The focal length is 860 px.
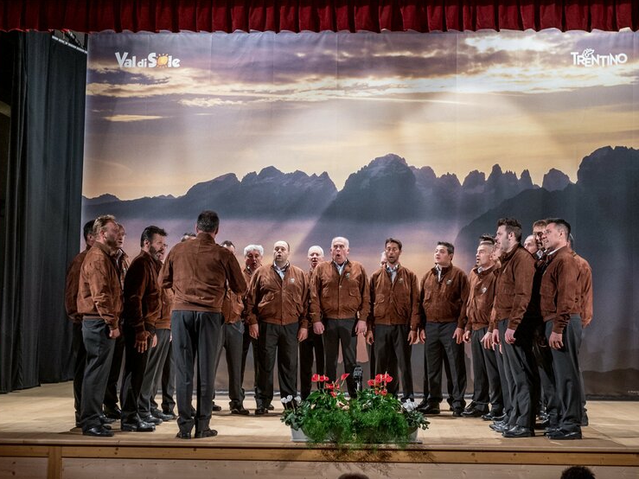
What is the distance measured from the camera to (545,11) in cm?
730

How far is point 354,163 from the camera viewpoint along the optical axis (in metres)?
9.65

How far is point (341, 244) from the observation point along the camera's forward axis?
328 inches

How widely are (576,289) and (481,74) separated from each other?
4126mm

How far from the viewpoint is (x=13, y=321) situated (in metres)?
9.64

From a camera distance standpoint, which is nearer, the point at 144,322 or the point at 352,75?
the point at 144,322

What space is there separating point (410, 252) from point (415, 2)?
10.1 feet

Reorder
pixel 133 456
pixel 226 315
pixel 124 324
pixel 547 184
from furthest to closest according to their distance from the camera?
pixel 547 184
pixel 226 315
pixel 124 324
pixel 133 456

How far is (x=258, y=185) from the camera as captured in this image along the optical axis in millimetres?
9732

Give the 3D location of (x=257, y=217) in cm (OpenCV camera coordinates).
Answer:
(-70, -25, 976)

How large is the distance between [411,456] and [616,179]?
16.4 feet

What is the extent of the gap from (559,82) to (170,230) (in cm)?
463

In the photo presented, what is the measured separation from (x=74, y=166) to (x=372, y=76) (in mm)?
3969

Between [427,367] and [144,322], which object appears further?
[427,367]

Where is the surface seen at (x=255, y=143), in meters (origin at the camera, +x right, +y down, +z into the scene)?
(-0.72, -1.08, 9.70)

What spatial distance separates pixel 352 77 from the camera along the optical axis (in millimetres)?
9618

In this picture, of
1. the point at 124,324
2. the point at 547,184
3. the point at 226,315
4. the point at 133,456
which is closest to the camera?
the point at 133,456

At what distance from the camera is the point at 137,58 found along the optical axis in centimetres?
975

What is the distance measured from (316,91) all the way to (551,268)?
4.33 m

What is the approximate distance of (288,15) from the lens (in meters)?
7.50

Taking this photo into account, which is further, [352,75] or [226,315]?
[352,75]

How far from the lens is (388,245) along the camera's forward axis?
8.31 meters

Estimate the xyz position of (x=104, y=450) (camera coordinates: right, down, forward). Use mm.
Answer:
(-1392, 1362, 5635)
